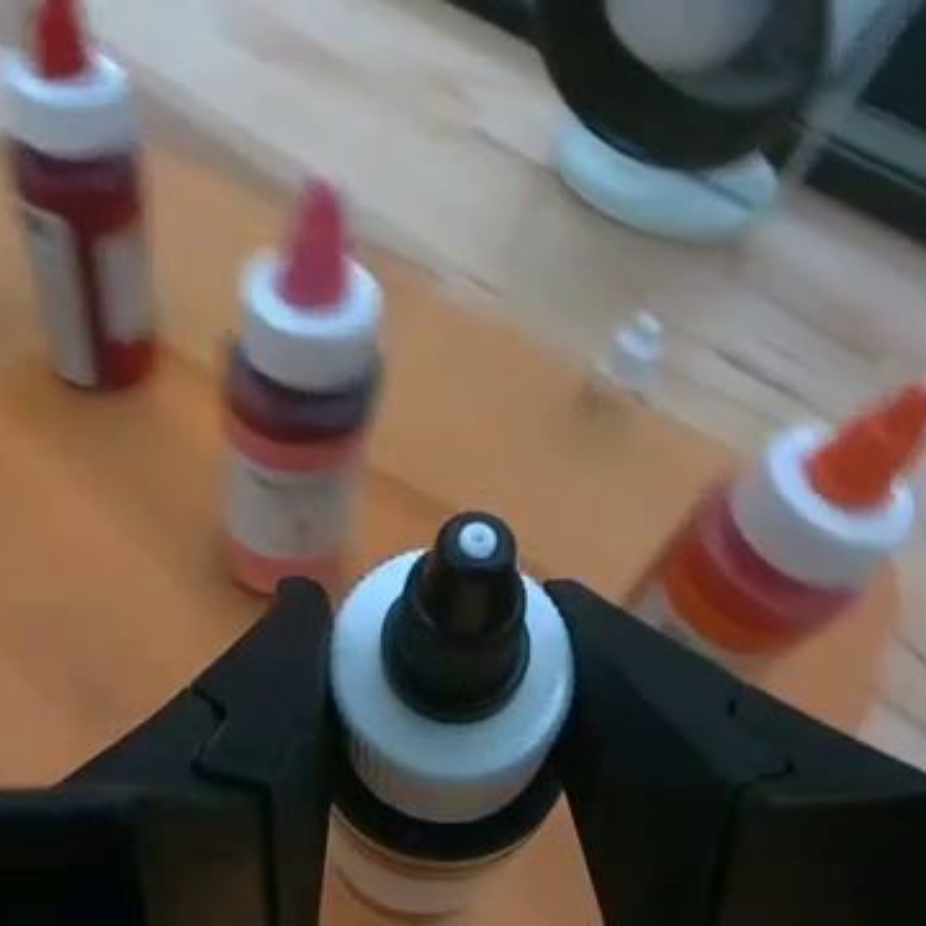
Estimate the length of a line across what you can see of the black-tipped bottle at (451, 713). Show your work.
True size ≈ 2.3 cm
Edge pixels: (340, 713), (564, 713)
Size in the image = 564 - 340 = 224 px
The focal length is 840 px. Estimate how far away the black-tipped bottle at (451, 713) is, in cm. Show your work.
Distance = focal length * true size / size in the image = 840 * 2.3 / 224 = 8.6 cm
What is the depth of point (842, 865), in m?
0.049
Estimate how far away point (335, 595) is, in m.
0.232
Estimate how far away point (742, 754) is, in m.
0.062
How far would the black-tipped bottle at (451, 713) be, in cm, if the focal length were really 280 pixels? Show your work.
Distance = focal length * true size / size in the image = 280 * 2.3 / 224 = 2.9 cm
